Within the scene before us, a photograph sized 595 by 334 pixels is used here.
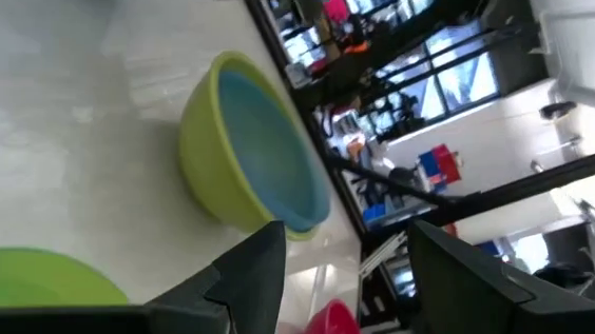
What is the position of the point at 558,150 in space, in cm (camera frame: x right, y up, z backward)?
(278.3, 18.2, -347.3)

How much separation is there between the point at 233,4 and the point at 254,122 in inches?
14.52

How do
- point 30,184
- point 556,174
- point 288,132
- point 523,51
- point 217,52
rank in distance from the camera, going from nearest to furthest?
point 30,184 < point 288,132 < point 217,52 < point 556,174 < point 523,51

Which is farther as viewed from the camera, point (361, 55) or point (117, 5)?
point (361, 55)

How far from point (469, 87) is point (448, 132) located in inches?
19.71

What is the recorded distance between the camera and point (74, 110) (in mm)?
241

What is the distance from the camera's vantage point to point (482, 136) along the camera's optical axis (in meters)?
3.592

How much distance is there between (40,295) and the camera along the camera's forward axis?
0.145 m

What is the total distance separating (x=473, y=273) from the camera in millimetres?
67

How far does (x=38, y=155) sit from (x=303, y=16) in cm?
27.0

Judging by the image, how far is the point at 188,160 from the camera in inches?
11.29

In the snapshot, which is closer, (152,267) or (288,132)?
(152,267)

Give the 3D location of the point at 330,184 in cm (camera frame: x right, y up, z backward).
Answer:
(7.5, -4.0, -75.9)

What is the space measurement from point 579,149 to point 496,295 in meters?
4.418

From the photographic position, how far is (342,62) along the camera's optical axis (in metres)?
0.681

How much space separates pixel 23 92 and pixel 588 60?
3954 mm

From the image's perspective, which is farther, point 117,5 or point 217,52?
point 217,52

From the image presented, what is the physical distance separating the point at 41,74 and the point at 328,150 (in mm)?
567

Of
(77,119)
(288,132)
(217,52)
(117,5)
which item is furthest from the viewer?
(217,52)

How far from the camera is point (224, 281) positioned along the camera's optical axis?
67mm

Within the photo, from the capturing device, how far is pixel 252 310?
70mm

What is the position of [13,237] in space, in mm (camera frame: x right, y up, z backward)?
(-143, -36, -177)

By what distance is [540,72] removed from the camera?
3357 mm
